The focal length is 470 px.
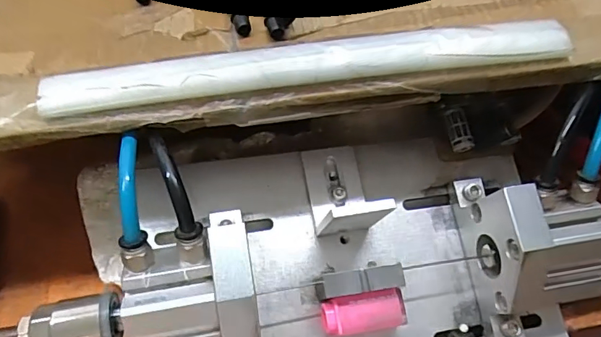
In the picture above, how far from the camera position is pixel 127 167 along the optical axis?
0.787 ft

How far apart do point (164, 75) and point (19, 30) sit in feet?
0.364

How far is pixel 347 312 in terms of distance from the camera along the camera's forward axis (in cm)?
28.0

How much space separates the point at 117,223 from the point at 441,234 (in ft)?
0.732

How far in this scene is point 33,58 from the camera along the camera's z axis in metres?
0.270

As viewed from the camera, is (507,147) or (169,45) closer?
(169,45)

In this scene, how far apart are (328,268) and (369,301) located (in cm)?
3.7

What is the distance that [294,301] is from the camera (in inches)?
11.81

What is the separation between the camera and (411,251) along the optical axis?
1.045 feet

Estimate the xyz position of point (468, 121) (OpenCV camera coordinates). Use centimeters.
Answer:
(11.8, -3.3, 33.1)

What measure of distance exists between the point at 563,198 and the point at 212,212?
0.719 feet

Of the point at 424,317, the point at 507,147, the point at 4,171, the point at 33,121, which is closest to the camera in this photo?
the point at 33,121

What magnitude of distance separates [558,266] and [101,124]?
0.267m

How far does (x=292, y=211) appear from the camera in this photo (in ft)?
1.035

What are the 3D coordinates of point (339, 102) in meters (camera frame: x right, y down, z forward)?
(0.022, -0.037, 0.266)

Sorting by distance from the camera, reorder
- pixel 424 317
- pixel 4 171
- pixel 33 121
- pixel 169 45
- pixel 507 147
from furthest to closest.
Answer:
pixel 4 171 > pixel 507 147 > pixel 424 317 > pixel 169 45 > pixel 33 121

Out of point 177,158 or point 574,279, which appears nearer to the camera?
point 574,279

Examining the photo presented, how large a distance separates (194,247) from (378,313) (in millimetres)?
118

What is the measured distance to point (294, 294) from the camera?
30.1 cm

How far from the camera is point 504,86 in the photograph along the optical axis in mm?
278

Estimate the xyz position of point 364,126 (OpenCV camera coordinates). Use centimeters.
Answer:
(5.0, -3.2, 36.3)

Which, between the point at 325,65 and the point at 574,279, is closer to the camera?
the point at 325,65

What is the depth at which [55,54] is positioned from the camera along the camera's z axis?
27.2 centimetres
